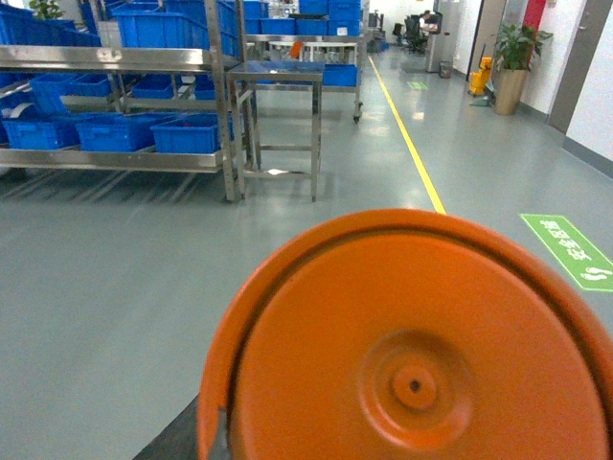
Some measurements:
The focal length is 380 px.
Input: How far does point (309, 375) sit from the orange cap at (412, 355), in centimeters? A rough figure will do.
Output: 3
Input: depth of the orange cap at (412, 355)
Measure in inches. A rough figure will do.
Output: 4
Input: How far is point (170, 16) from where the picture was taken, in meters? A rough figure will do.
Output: 1.86
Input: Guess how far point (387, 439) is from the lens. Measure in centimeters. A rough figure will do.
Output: 10
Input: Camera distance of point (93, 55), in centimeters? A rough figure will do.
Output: 195
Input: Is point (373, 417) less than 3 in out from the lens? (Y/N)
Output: N
